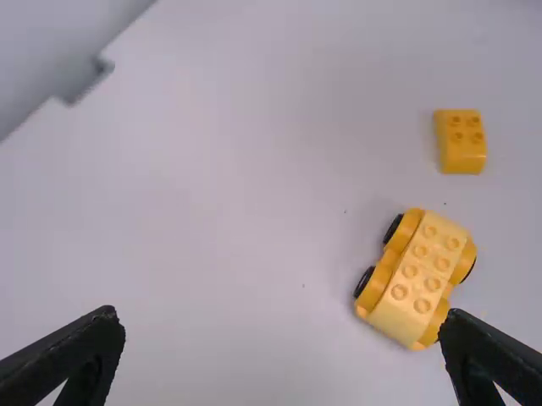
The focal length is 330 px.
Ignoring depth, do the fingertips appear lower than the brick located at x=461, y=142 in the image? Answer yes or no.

Yes.

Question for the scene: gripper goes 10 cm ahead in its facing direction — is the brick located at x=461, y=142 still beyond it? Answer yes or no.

Yes.

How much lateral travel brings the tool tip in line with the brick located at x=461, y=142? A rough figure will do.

Right: 15 cm.

